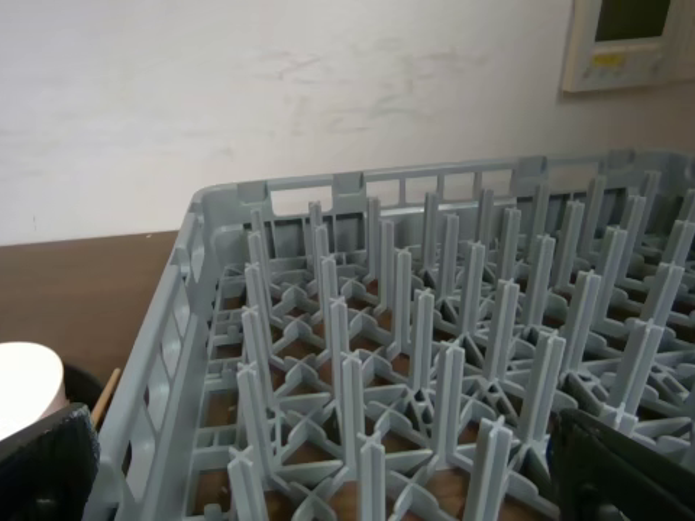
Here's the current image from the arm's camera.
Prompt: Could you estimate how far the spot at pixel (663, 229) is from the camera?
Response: Around 20.0 inches.

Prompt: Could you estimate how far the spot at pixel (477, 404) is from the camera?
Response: Around 12.0 inches.

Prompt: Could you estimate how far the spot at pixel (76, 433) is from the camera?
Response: Around 3.3 inches.

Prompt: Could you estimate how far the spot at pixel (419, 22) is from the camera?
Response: Around 21.4 inches.

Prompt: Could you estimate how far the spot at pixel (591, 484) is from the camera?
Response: Around 3.3 inches.

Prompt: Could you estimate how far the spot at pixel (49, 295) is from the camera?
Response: Around 19.0 inches.

